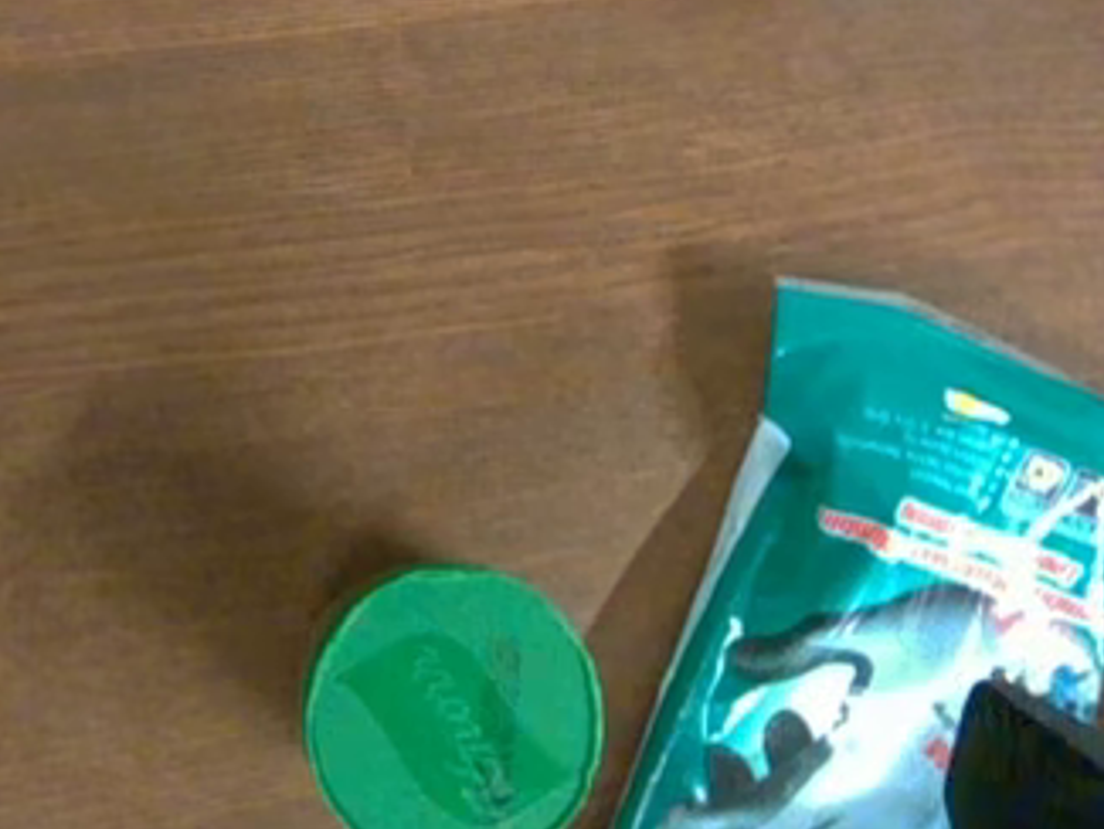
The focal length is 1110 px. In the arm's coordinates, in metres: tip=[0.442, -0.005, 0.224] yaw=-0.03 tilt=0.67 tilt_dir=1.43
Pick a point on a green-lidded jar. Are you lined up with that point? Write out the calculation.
Green-lidded jar: pixel (453, 684)
Where the gripper would land, going straight down: (347, 659)
Gap right in the picture ≈ 0.024 m
Gap up in the picture ≈ -0.005 m
Picture right, in the arm's axes = (cos(yaw), sin(yaw)) = (cos(-0.03), sin(-0.03)) = (1.000, -0.030)
Picture up, in the arm's axes = (-sin(yaw), cos(yaw)) = (0.030, 1.000)
Move = gap right · picture right + gap up · picture up = 0.024 · (1.000, -0.030) + (-0.005) · (0.030, 1.000) = (0.024, -0.006) m
Target = tip + move = (0.442, -0.005) + (0.024, -0.006) = (0.466, -0.011) m
Distance to move = √(0.024² + (-0.006)²) = 0.025 m
Lined up (within 0.02 m)? 0.025 ≥ 0.02, so no
